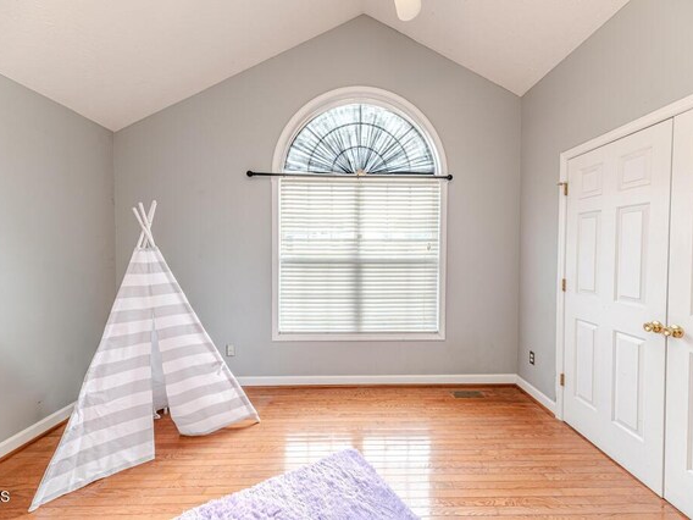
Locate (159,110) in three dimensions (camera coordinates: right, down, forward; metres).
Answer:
(-1.69, -1.35, 3.16)

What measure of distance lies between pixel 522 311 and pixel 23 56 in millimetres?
4070

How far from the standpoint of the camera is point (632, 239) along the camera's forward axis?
1.92 m

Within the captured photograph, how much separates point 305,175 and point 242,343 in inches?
65.7

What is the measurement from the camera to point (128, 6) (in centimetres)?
209

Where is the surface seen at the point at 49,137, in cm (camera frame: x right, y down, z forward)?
(-209, -87, 249)

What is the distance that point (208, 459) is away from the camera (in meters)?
2.14

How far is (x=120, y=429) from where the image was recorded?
2.06m

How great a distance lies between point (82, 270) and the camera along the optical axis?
2.80m

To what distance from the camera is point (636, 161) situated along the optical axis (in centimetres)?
190

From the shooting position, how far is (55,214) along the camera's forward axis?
2.54m

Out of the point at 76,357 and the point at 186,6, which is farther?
the point at 76,357

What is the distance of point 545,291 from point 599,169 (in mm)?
1036

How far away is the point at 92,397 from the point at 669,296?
10.4ft

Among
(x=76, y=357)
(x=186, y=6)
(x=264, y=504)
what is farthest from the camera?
(x=76, y=357)

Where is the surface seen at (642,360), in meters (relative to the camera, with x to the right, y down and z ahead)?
(1.66, 0.56, 1.86)

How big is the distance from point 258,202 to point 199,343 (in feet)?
4.50

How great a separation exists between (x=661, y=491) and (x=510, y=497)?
31.5 inches

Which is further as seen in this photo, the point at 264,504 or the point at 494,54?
the point at 494,54

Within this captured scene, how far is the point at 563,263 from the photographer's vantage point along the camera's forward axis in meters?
2.56

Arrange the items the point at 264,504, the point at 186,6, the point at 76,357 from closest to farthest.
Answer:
the point at 264,504 → the point at 186,6 → the point at 76,357

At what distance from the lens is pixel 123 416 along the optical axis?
6.77 feet

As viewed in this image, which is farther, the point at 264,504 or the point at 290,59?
the point at 290,59
